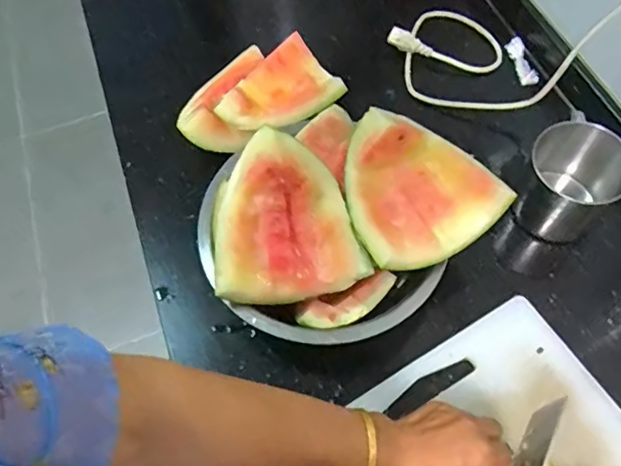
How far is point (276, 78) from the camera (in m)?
0.662
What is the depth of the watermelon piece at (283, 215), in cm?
54.8
